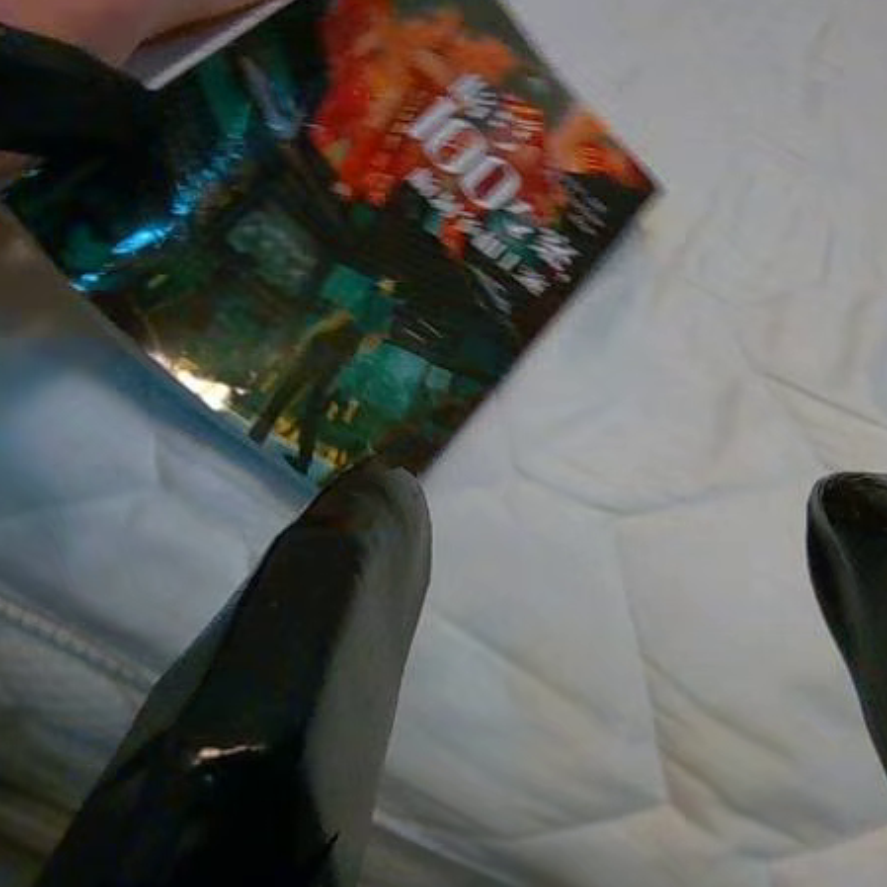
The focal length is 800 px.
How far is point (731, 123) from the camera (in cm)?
44.9
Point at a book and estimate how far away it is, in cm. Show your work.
Position in the image: (368, 196)
Edges: (213, 52), (492, 387)
Apparent span = √((492 − 213)² + (387 − 52)²) = 436 px
Physical span ≈ 14.1 cm
Depth = focal length × physical span ÷ apparent span = 800 × 14.1 ÷ 436 = 25.9 cm
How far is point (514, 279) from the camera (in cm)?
30.2
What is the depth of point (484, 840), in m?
0.256
